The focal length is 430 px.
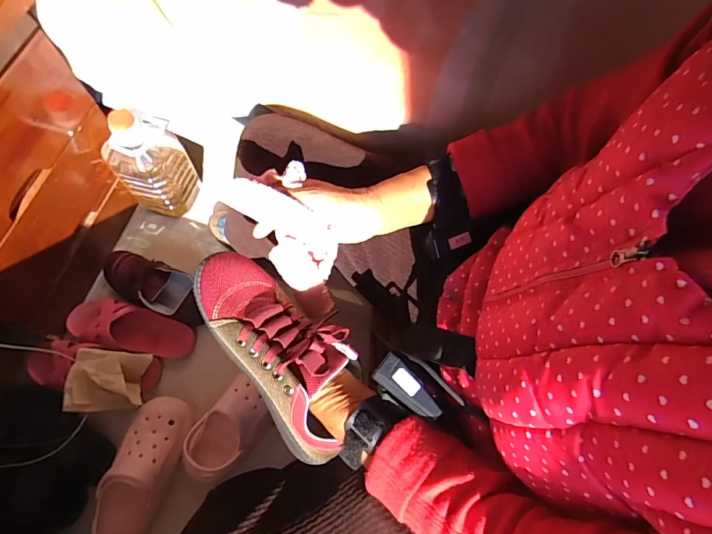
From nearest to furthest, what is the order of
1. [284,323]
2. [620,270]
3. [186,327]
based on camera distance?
[620,270] < [284,323] < [186,327]

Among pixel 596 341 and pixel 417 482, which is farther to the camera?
pixel 417 482

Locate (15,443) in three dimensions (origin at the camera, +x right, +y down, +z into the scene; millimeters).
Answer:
(-603, 313, 765)

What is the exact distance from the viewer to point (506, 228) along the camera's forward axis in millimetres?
412

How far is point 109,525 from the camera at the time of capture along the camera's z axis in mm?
745

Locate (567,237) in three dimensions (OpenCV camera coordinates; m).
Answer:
(0.126, -0.017, 0.257)

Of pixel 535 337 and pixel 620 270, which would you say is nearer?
pixel 620 270

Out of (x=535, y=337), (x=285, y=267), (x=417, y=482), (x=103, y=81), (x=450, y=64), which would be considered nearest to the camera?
(x=535, y=337)

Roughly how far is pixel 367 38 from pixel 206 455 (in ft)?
2.423

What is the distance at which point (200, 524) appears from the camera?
1.420ft

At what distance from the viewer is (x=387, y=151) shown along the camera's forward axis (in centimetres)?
56.0

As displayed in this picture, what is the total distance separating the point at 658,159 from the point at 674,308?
7.2cm

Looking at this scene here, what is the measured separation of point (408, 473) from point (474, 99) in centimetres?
42.3

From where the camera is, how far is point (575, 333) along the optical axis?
0.749 ft

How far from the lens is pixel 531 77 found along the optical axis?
1.719 feet

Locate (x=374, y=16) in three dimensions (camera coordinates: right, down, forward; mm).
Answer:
(23, -306, 529)

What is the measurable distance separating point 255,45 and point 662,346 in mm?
550

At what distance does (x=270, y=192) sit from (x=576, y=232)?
27.8cm

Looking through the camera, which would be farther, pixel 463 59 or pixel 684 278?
pixel 463 59

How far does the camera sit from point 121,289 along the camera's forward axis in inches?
35.13

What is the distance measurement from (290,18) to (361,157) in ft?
0.641

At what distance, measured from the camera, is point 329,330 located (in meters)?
0.423

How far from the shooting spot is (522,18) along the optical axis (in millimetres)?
541
